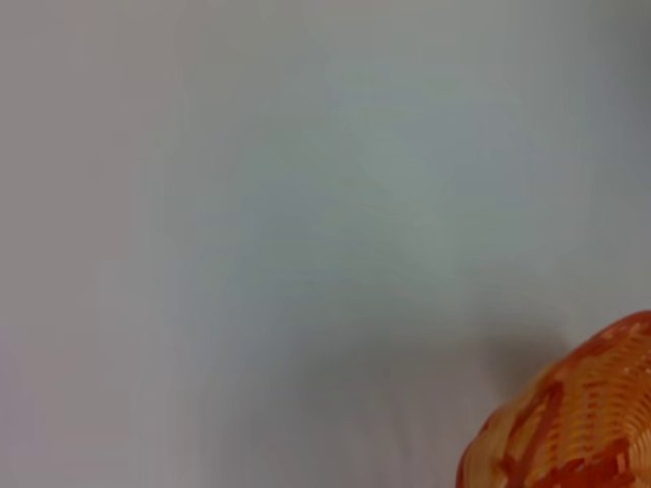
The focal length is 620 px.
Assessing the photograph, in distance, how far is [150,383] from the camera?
10.80 inches

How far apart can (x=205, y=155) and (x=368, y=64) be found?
0.280 ft

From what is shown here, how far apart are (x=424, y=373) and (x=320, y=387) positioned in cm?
4.6

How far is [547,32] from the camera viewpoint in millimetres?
289

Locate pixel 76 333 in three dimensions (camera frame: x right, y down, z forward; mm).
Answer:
(-109, 37, 276)

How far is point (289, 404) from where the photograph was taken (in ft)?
0.898

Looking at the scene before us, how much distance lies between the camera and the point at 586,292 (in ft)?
0.914

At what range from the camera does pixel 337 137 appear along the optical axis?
28.5cm

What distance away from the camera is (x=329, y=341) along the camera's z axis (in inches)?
10.88

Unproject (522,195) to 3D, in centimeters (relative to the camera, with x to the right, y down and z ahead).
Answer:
(8.9, -2.5, 28.2)

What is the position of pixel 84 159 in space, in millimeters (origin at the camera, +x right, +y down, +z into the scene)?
(-108, -41, 283)

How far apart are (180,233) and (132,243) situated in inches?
0.85

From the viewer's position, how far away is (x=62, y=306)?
277 mm

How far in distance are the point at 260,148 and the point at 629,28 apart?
178 millimetres

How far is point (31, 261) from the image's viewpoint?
0.916ft

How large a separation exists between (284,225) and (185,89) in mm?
77

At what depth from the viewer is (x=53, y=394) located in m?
0.274

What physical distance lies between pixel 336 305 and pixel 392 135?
0.082 metres
